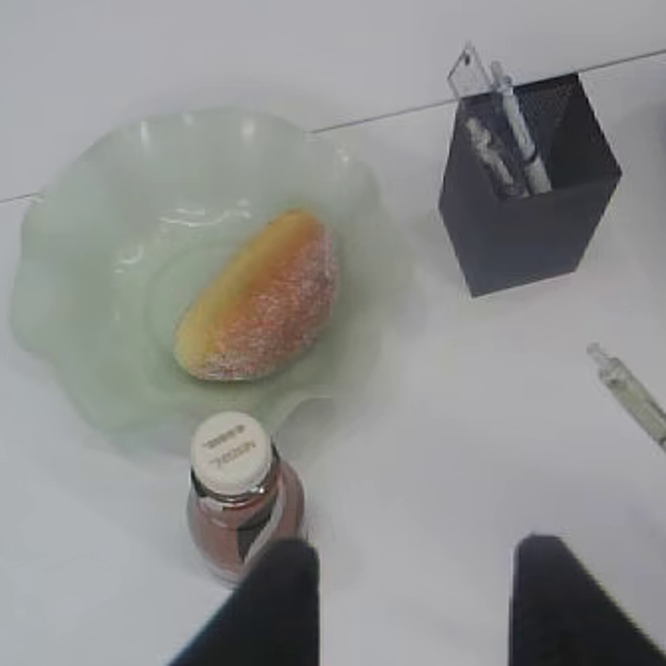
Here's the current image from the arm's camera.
| fingertip distance (the bread) | 425 mm |
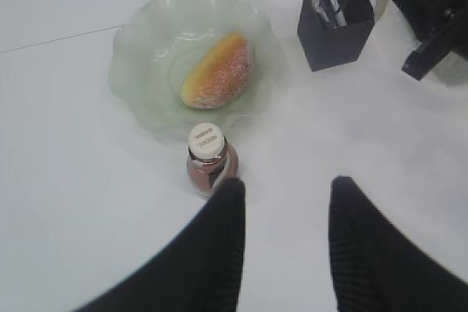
| fingertip distance (the pen holder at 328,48) | 449 mm |
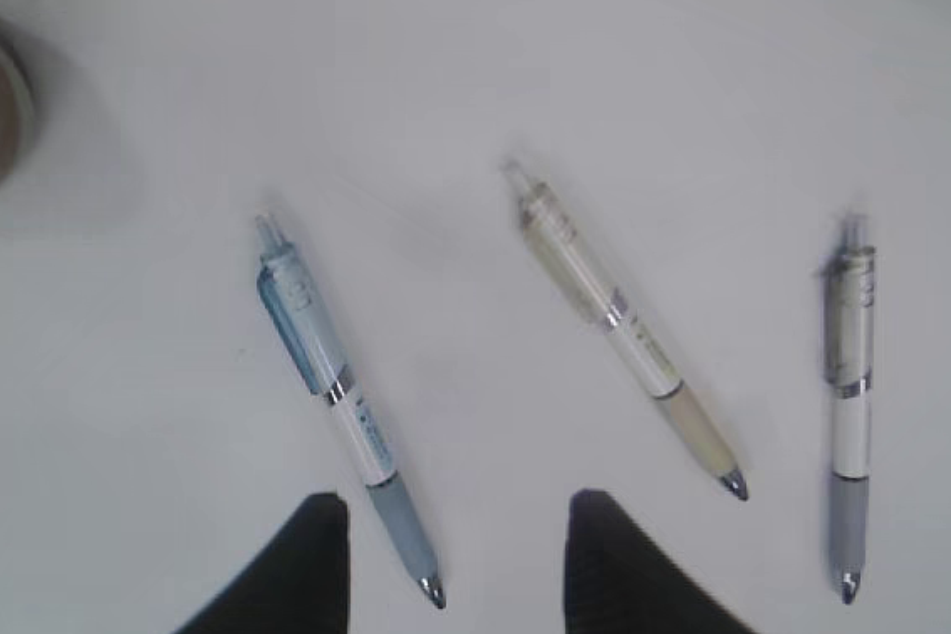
| fingertip distance (the grey-grip pen at 287,291) | 149 mm |
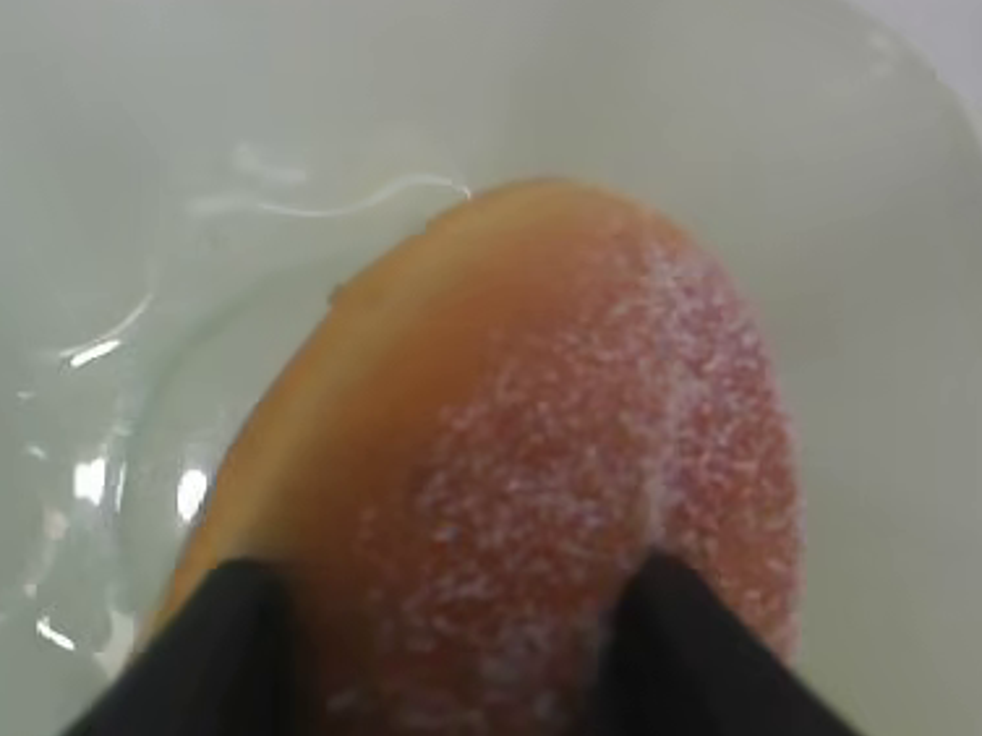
| fingertip distance (the bread) | 28 mm |
